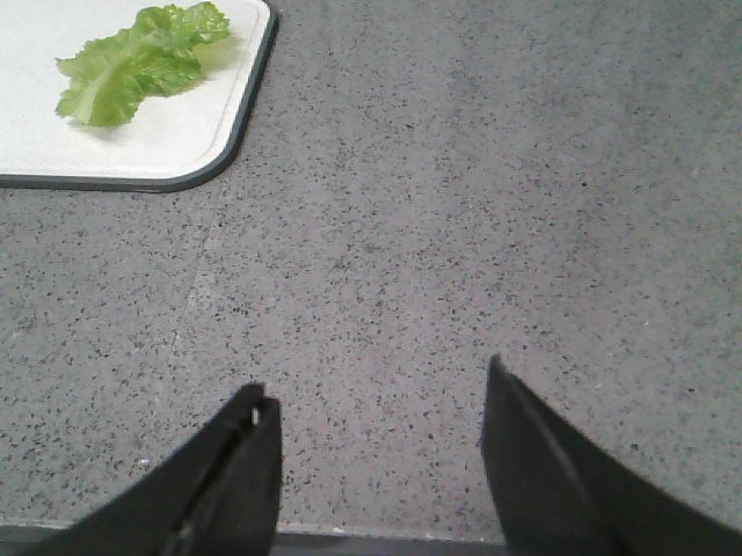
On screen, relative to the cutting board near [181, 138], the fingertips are lower.
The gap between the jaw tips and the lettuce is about 400 millimetres.
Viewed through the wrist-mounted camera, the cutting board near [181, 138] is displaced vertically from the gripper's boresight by 14 millimetres up.
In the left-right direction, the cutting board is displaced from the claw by 134 millimetres left.
